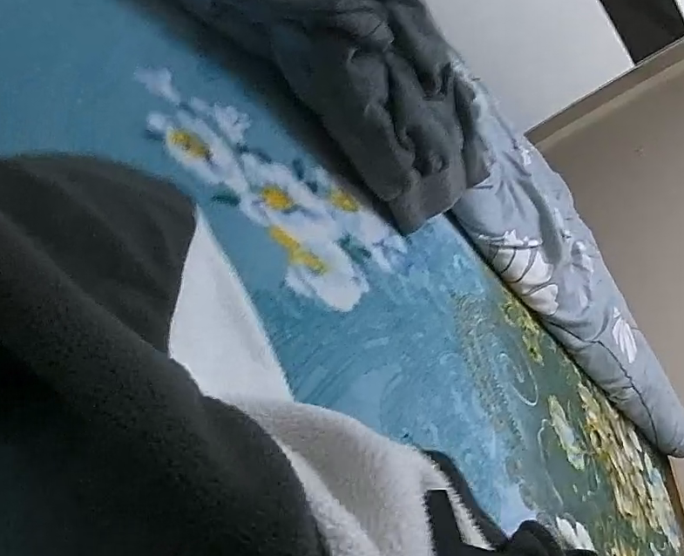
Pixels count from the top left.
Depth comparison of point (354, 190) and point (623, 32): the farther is point (623, 32).
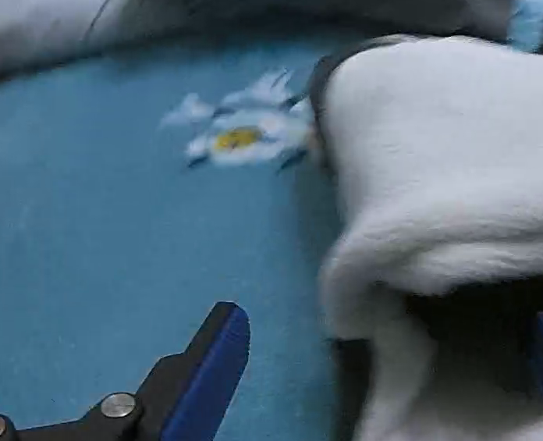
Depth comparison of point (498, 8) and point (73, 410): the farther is point (498, 8).
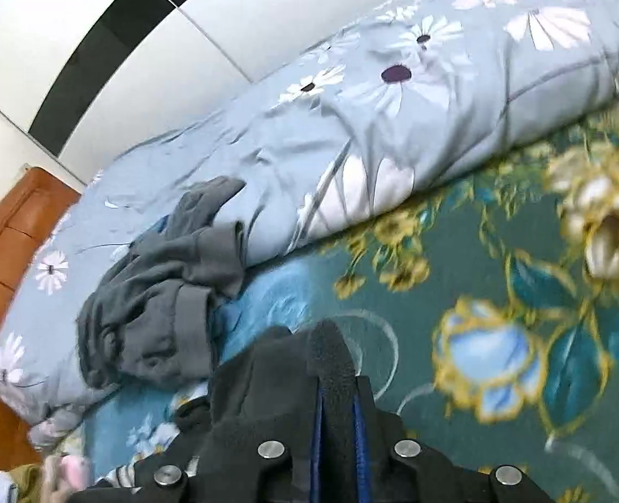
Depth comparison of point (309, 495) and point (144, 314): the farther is point (144, 314).
